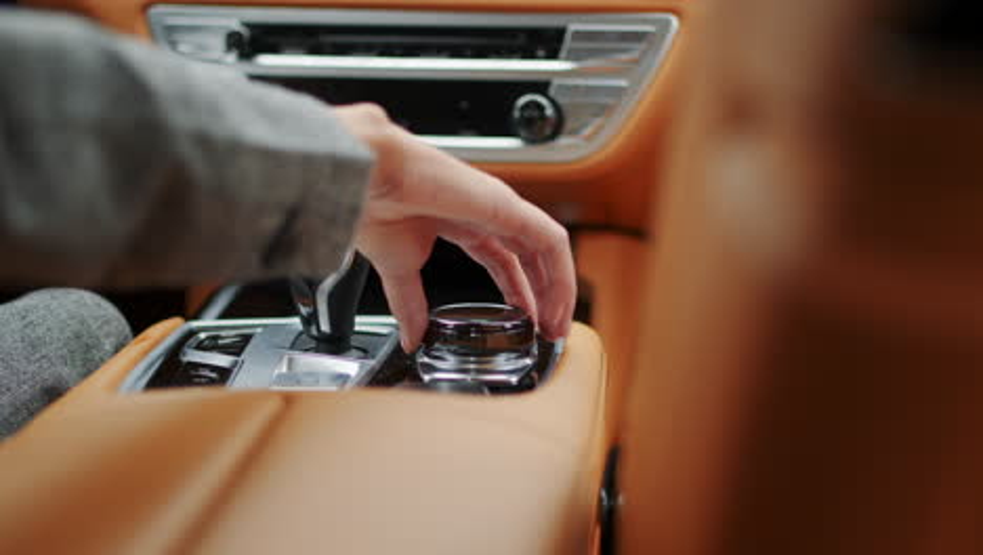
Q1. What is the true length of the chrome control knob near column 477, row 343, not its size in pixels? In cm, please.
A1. 5.1 cm.

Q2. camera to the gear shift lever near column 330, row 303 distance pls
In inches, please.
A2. 27.4 in.

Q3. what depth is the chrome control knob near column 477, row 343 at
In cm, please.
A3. 65.1 cm.

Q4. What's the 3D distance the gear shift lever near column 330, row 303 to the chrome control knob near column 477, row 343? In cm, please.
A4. 8.6 cm.

